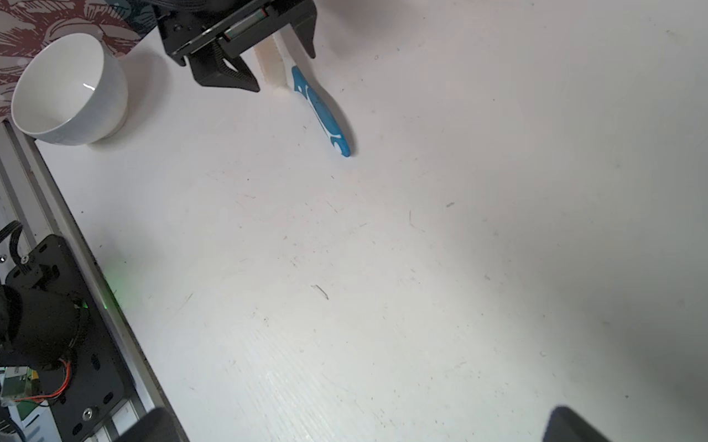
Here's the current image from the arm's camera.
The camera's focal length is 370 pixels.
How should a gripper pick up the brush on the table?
Grasp it gently around the middle of its handle, keeping clear of the bristles.

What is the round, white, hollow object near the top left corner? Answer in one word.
Bowl

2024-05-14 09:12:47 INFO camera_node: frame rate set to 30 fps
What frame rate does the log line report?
30 fps

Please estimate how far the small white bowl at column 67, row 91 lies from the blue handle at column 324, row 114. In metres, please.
0.315

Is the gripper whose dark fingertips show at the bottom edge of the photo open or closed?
The gripper is open, with its fingertips wide apart.

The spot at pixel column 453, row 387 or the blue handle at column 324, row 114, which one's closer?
spot at pixel column 453, row 387

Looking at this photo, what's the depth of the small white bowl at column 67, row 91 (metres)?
0.431

